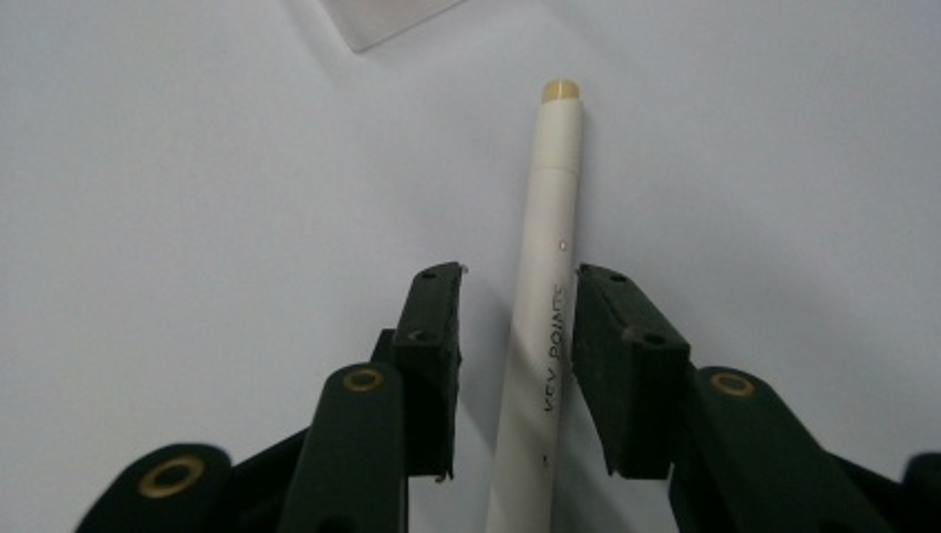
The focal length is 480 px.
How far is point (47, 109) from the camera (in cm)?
16.0
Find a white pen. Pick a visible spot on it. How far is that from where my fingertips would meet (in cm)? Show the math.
Where the fingertips would meet: at (508, 294), depth ≈ 11.2 cm
White pen: at (527, 438), depth ≈ 10.3 cm
Ahead = object depth - fingertip depth = 10.3 - 11.2 = -0.9 cm
Right of the fingertips ≈ 0.3 cm
Down from the fingertips ≈ 3.0 cm
Distance = sqrt(ahead^2 + right^2 + down^2) = sqrt((-0.9)^2 + 0.3^2 + 3.0^2) = 3.1 cm
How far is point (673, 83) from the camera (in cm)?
14.0
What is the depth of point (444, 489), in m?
0.110
